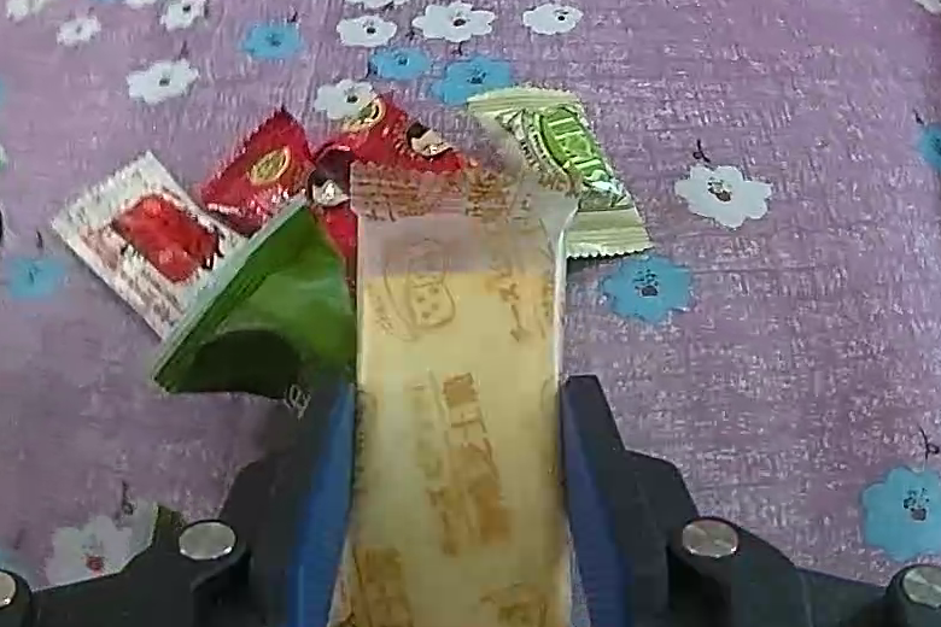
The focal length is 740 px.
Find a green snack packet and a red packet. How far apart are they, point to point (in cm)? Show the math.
Green snack packet: at (544, 126), depth: about 19.8 cm
Red packet: at (269, 169), depth: about 19.5 cm
Difference in the image plane: about 7.5 cm
Depth difference = 19.8 - 19.5 = 0.3 cm
Total distance = sqrt(difference in the image plane^2 + depth difference^2) = sqrt(7.5^2 + 0.3^2) = 7.5 cm
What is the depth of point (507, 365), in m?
0.121
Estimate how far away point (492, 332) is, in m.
0.124
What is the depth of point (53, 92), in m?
0.246
